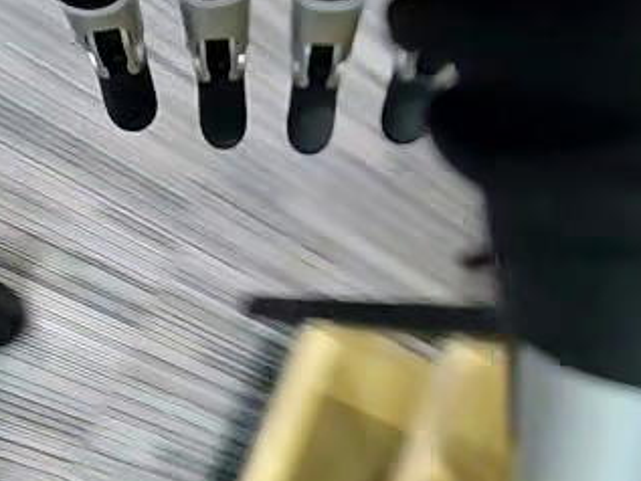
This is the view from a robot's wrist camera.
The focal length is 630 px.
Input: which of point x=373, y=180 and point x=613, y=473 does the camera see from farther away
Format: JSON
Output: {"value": "point x=373, y=180"}
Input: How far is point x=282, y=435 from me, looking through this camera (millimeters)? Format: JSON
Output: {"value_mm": 588}
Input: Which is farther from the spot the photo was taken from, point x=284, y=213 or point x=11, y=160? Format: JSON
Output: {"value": "point x=284, y=213"}
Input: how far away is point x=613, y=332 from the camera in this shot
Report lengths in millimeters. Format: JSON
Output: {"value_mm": 54}
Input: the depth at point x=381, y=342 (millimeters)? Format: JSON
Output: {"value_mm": 625}
